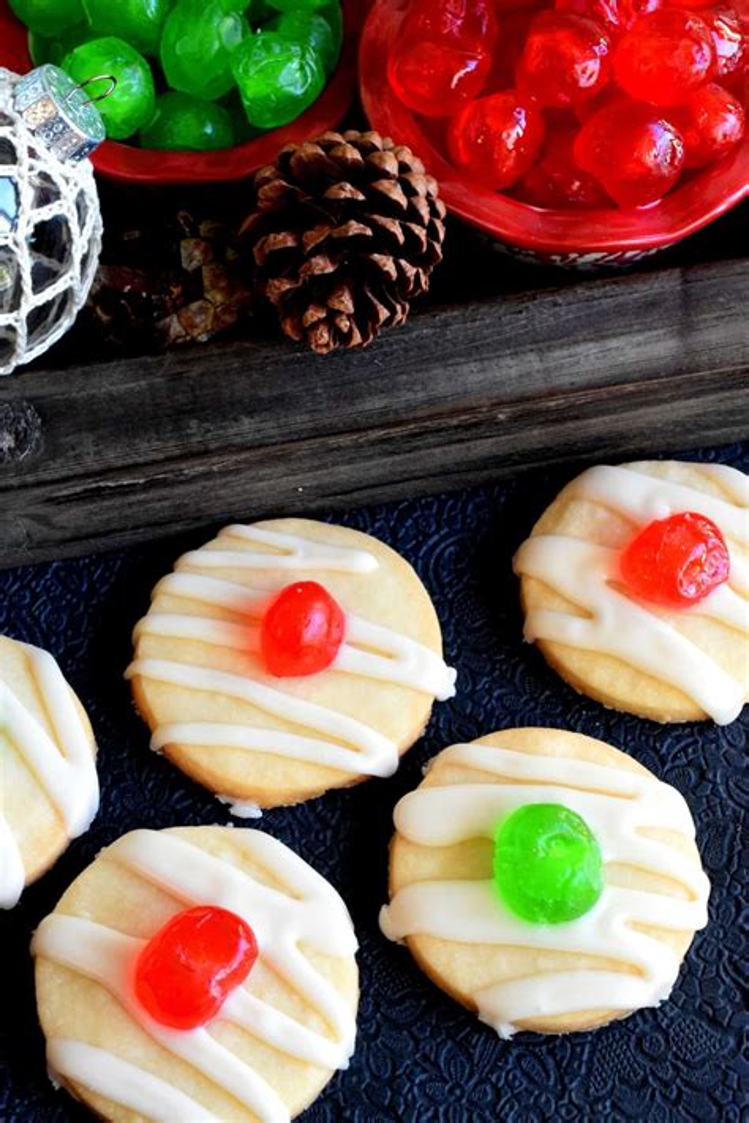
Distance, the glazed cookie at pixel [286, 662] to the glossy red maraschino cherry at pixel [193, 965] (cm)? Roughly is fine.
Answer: 6 cm
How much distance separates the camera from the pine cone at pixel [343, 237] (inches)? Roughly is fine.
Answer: 14 in
